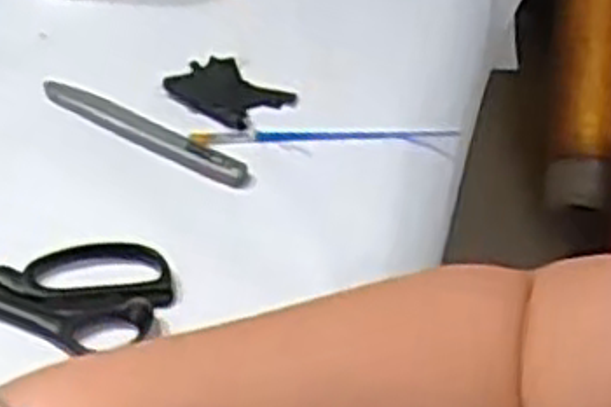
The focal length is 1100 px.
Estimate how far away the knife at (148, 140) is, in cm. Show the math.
Edges: (42, 85), (251, 182)
Actual size across the view ≈ 13.7 cm
Size in pixels = √((251 − 42)² + (182 − 85)²) = 230 px
Distance = focal length × actual size / size in pixels = 1100 × 13.7 / 230 = 65.5 cm
